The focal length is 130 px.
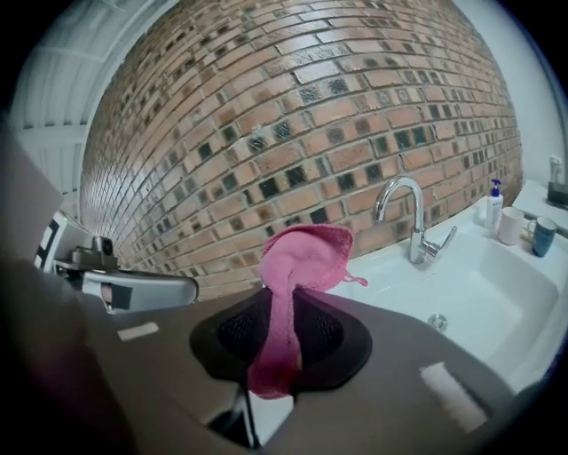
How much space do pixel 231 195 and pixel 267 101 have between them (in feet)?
0.88

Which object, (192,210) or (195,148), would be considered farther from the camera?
(192,210)

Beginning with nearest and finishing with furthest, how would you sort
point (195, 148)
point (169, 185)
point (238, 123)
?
1. point (238, 123)
2. point (195, 148)
3. point (169, 185)

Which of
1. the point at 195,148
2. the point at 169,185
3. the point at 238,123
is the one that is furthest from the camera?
the point at 169,185

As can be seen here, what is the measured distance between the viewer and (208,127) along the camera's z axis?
30.2 cm

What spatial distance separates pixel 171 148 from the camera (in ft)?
1.09

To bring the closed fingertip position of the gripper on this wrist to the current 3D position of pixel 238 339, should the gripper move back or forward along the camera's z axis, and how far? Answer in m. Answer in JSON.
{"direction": "back", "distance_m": 0.047}

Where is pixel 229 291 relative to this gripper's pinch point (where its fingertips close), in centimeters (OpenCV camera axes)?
(-23.6, 24.2, 42.0)

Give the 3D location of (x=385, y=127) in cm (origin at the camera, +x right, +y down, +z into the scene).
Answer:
(25.6, -24.7, 24.7)

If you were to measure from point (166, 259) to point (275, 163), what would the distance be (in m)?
0.69

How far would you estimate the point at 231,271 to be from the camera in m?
0.48

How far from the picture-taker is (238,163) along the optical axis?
33.1cm

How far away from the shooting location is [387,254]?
34.9 centimetres

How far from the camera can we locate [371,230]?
350mm

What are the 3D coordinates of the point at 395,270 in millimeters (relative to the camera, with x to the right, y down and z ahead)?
(318, 132, 309)

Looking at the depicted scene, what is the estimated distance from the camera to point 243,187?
35.4 centimetres

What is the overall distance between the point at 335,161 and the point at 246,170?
0.753ft

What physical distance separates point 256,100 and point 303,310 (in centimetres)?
42.5

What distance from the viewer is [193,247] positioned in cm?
46.3

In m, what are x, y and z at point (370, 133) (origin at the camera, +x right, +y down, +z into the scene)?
(0.213, -0.226, 0.261)

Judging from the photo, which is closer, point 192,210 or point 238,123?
point 238,123

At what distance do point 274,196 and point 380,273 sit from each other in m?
0.37

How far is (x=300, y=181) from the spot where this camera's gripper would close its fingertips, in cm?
28.0

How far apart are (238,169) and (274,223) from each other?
18.1cm

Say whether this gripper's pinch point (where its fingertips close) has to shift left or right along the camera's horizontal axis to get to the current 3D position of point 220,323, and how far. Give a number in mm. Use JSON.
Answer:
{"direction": "left", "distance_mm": 24}

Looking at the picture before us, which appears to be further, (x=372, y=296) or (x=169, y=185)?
(x=169, y=185)

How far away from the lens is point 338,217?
35.0 centimetres
